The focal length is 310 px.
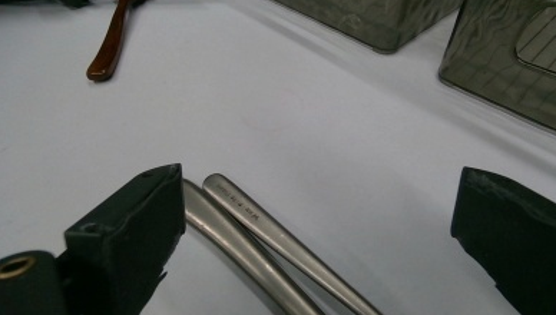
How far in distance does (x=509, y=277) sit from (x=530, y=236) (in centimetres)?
1.3

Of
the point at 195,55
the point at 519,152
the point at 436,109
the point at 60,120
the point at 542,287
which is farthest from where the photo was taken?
the point at 195,55

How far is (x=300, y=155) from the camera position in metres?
0.168

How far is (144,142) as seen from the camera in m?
0.184

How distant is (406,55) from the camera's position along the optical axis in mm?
215

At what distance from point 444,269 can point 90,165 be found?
0.607 ft

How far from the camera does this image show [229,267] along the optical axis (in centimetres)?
13.4

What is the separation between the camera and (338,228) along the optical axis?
0.141m

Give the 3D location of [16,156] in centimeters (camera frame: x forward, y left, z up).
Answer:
(18.5, 15.3, 0.0)

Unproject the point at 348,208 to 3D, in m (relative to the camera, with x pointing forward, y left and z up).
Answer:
(0.146, -0.034, -0.024)

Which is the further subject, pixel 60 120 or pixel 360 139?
pixel 60 120

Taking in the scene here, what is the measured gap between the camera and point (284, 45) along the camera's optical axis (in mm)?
234

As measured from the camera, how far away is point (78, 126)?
7.77 inches

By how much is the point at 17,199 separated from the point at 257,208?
12.9cm

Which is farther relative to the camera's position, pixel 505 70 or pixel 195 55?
pixel 195 55

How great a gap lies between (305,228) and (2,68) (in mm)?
270

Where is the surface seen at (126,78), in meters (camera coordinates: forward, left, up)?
(0.225, 0.108, 0.057)

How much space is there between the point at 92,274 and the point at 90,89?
20.2cm

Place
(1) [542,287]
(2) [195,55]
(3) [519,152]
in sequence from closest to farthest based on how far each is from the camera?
(1) [542,287] < (3) [519,152] < (2) [195,55]

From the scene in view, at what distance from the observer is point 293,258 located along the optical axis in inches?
5.12

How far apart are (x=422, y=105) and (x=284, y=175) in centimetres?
9.5

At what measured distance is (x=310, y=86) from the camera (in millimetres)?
203

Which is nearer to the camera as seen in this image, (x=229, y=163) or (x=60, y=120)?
(x=229, y=163)
